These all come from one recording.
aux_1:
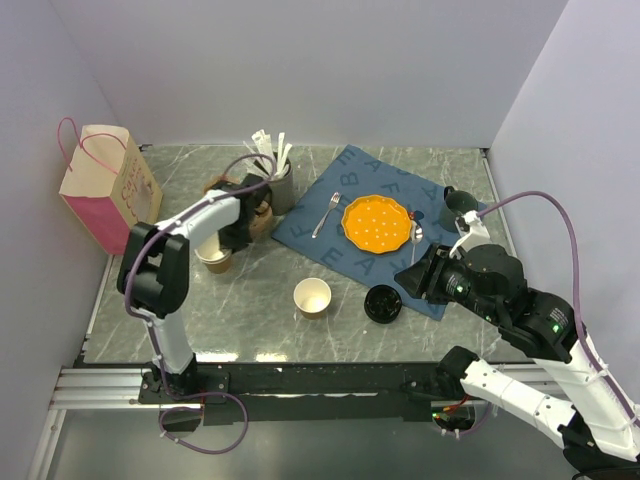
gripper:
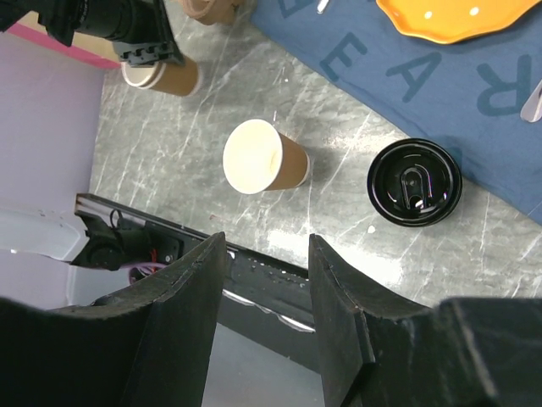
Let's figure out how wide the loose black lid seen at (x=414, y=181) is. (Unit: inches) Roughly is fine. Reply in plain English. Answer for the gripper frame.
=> The loose black lid seen at (x=414, y=181): about 4 inches.
